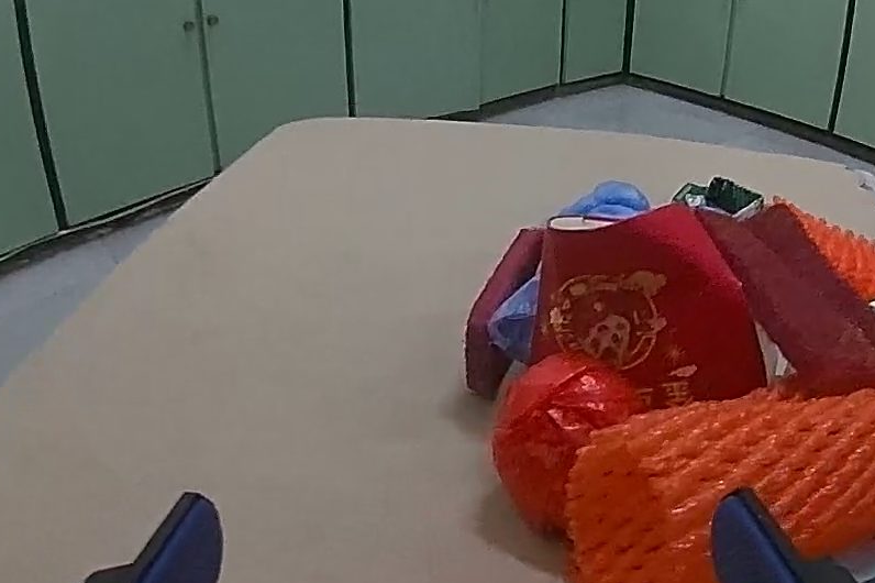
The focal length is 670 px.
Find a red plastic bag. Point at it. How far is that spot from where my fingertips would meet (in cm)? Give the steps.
Where the fingertips would meet: pixel (465, 484), depth ≈ 13.1 cm
Red plastic bag: pixel (566, 396), depth ≈ 20.2 cm
Ahead = object depth - fingertip depth = 20.2 - 13.1 = 7.1 cm
Right of the fingertips ≈ 3.1 cm
Down from the fingertips ≈ -0.8 cm
Straight-line distance = sqrt(ahead^2 + right^2 + down^2) = sqrt(7.1^2 + 3.1^2 + (-0.8)^2) = 7.8 cm
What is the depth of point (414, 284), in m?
0.349
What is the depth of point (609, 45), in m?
2.511
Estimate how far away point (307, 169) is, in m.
0.485
